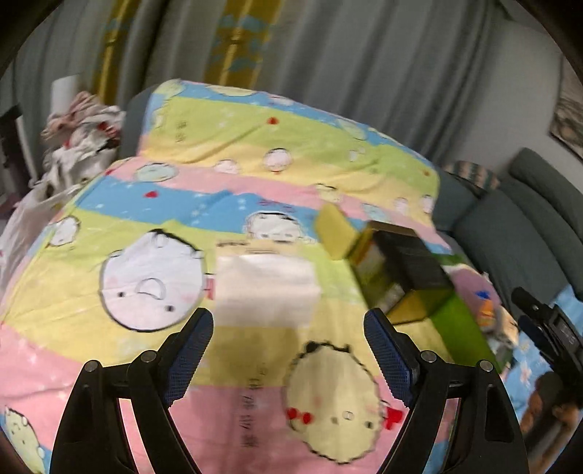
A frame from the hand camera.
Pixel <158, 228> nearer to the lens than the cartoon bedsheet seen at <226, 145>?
Yes
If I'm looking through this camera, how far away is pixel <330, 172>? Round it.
Estimated at 24 inches.
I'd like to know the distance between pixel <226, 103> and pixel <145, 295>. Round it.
I'd say 20 inches.
